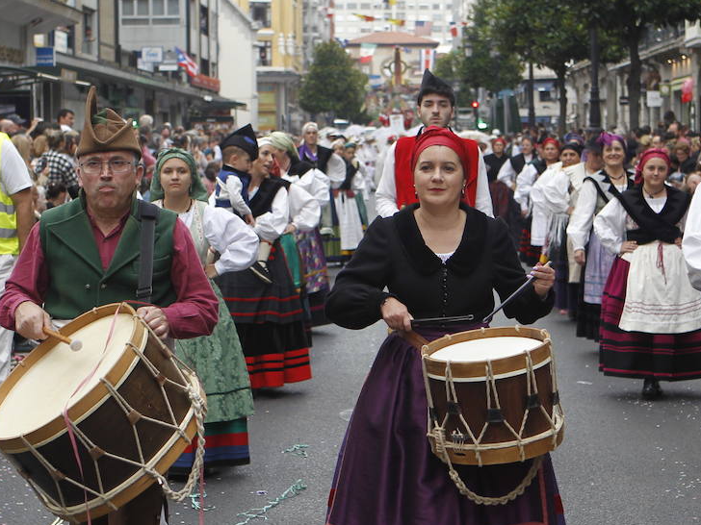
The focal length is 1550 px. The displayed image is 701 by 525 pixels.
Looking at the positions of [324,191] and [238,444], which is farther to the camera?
[324,191]

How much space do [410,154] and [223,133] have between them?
1760 inches

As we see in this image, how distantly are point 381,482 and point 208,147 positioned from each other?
102ft

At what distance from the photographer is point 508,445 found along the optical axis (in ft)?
15.4

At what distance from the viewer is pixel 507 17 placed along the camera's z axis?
48.0 meters

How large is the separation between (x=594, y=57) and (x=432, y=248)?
2728cm

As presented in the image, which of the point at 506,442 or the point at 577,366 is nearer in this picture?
the point at 506,442

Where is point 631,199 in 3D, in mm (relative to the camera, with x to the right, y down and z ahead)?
(2020, -453, 11054)

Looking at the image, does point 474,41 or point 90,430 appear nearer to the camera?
point 90,430

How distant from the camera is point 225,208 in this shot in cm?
910

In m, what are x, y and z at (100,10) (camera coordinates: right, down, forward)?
(-9.30, -9.43, 58.20)

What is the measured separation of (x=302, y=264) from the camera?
13.0 meters

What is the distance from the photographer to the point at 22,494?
821cm

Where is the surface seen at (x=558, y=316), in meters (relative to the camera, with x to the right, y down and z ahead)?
(2.29, 0.60, 16.96)

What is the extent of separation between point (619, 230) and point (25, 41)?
2860 centimetres

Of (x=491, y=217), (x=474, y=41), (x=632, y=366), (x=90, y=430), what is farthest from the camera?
(x=474, y=41)

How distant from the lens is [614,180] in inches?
475

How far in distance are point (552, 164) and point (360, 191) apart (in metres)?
4.39

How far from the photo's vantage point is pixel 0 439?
15.1 feet

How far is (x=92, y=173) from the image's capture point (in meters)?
5.31

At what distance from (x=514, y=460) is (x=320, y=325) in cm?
1082

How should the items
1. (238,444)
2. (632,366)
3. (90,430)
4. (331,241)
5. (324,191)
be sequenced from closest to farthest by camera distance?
(90,430) → (238,444) → (632,366) → (324,191) → (331,241)

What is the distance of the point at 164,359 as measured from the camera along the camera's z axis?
4.85m
